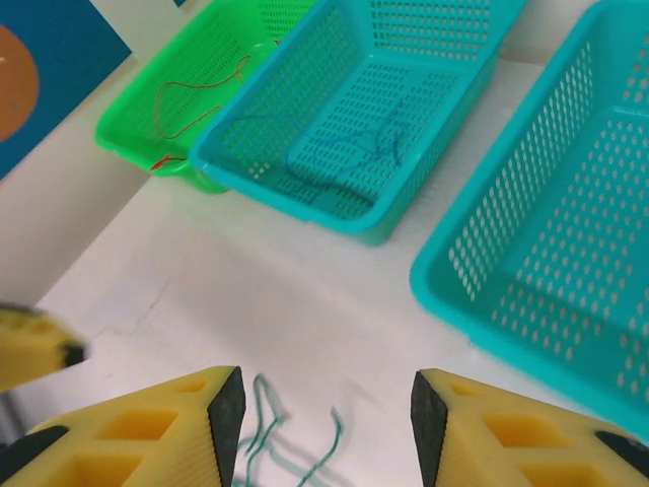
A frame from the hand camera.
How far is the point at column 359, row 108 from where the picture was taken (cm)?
Somewhere near 55 centimeters.
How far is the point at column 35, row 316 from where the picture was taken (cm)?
Somewhere near 25 centimeters.
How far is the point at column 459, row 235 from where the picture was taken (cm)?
Somewhere near 31 centimeters.
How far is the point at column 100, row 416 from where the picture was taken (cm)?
Somewhere near 7 centimeters.
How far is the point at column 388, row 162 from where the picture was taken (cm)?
Somewhere near 48 centimeters.
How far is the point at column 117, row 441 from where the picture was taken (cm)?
Somewhere near 6 centimeters.
